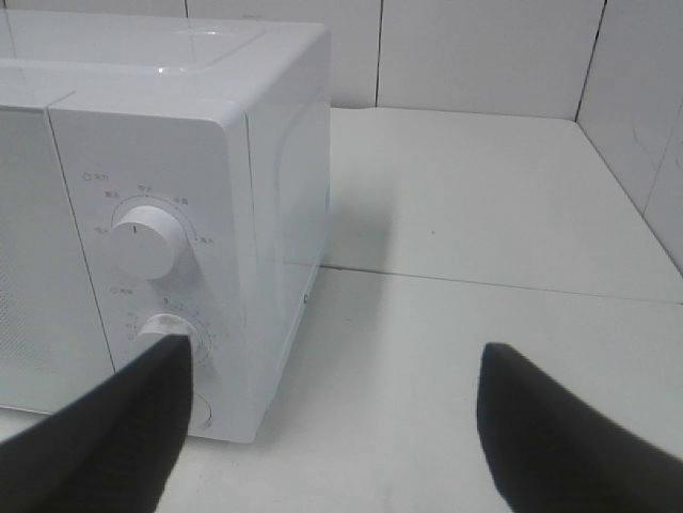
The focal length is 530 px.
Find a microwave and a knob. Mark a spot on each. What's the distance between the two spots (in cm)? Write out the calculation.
Microwave: pixel (164, 141), depth ≈ 26.4 cm
Knob: pixel (147, 241), depth ≈ 27.8 cm
Gap across the image ≈ 5.1 cm
Depth gap = 27.8 - 26.4 = 1.4 cm
Total distance = sqrt(gap across the image^2 + depth gap^2) = sqrt(5.1^2 + 1.4^2) = 5.3 cm
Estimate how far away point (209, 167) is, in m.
0.27
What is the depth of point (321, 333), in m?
0.49
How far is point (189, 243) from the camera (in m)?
0.29
